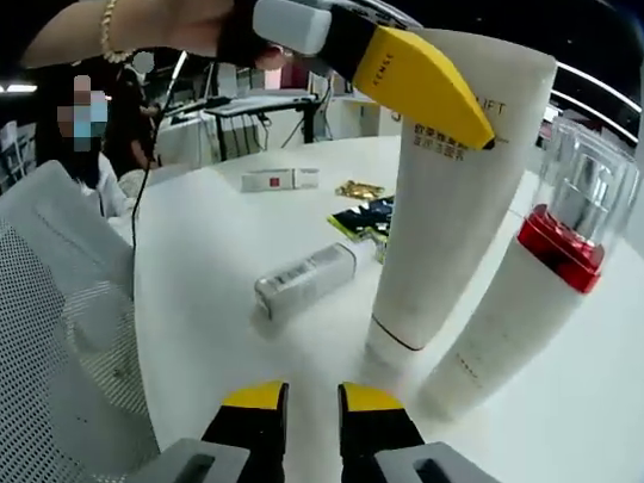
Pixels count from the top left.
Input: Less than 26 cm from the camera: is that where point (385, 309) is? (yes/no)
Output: yes
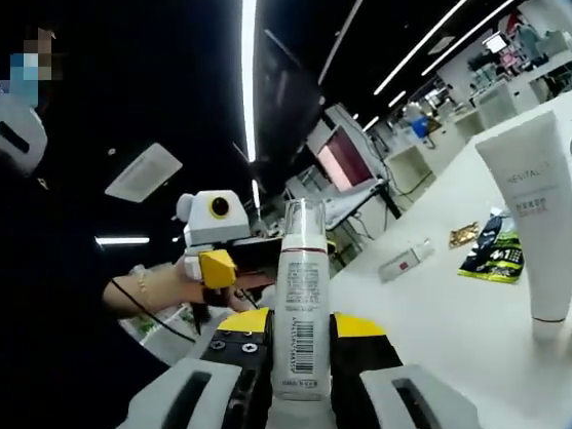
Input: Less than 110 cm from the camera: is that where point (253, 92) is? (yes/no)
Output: no
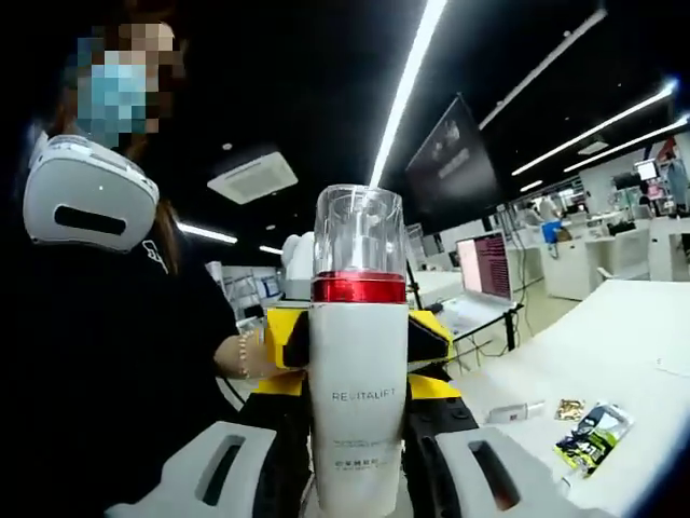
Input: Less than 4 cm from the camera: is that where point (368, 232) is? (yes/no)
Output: no
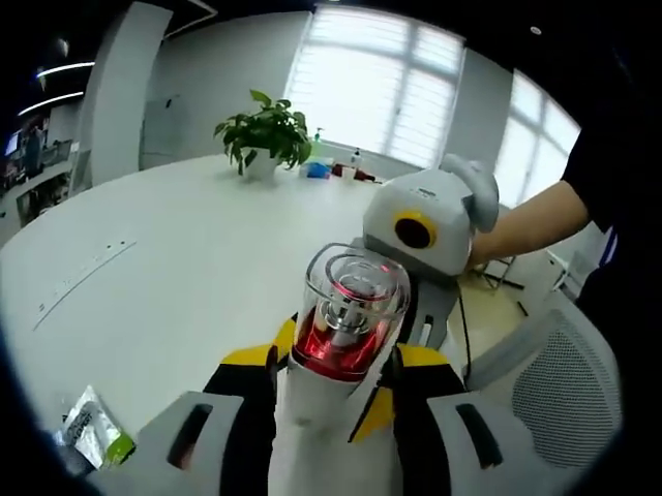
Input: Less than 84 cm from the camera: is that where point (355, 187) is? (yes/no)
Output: no
